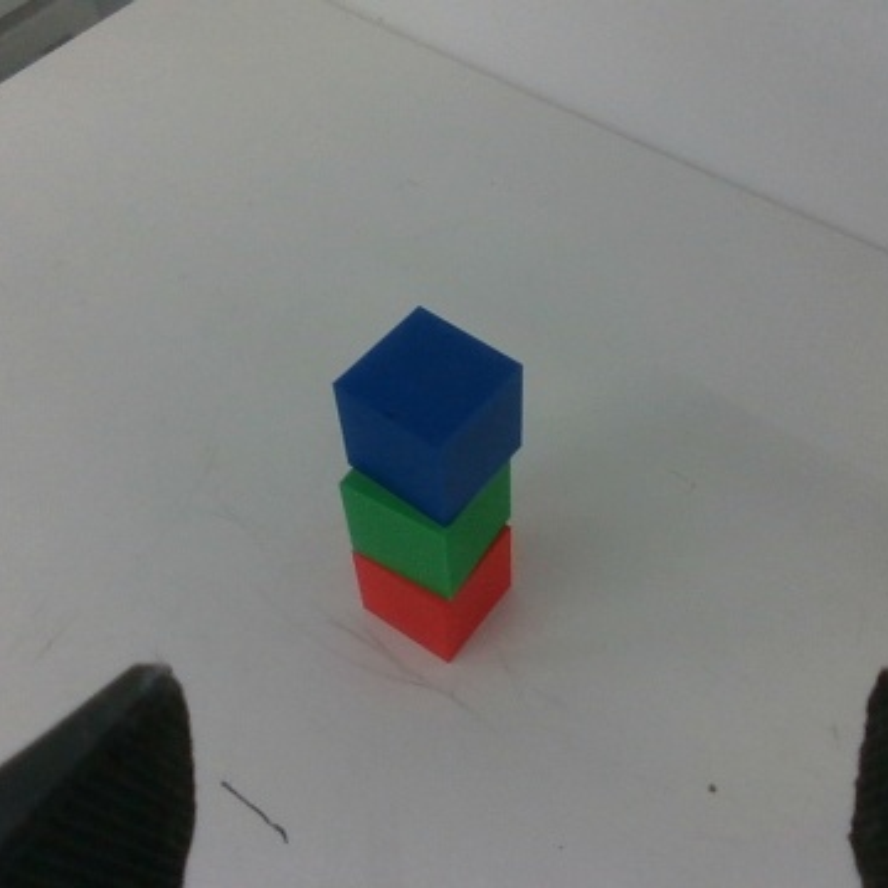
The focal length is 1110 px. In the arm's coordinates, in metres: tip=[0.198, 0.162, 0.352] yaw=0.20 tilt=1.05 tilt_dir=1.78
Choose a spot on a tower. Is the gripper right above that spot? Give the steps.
Tower: at (425, 497)
Spot straight below the gripper: below the picture
Error right in the picture: about -0.028 m
Error up in the picture: about 0.200 m
Picture right, in the arm's axes = (cos(yaw), sin(yaw)) = (cos(0.20), sin(0.20)) = (0.980, 0.199)
Picture up, in the arm's axes = (-sin(yaw), cos(yaw)) = (-0.199, 0.980)
Move = error right * picture right + error up * picture up = -0.028 * (0.980, 0.199) + 0.200 * (-0.199, 0.980) = (-0.067, 0.190) m
New position = tip + move = (0.198, 0.162) + (-0.067, 0.190) = (0.131, 0.352) m
Distance to move = sqrt((-0.067)^2 + 0.190^2) = 0.201 m
Lined up (within 0.02 m)? 0.201 >= 0.02, so no
